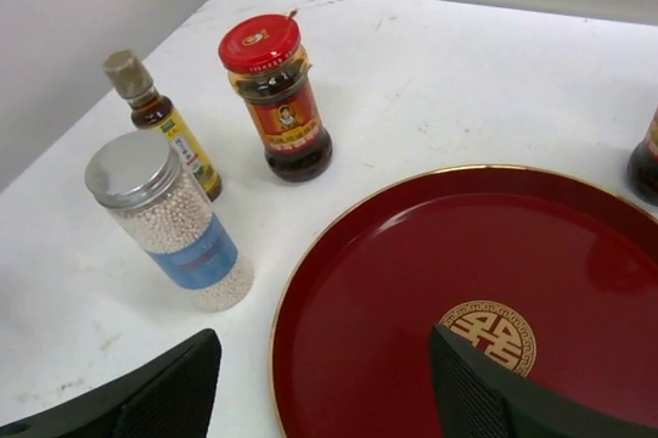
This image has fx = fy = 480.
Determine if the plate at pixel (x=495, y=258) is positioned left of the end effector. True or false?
false
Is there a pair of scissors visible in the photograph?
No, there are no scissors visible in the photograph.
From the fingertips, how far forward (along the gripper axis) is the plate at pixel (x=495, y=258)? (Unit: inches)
The gripper's remaining advance to be level with the plate at pixel (x=495, y=258) is 6.7 in.
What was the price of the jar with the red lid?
The photo cannot show that.
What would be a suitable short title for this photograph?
Tabletop with Condiments and Round Tray
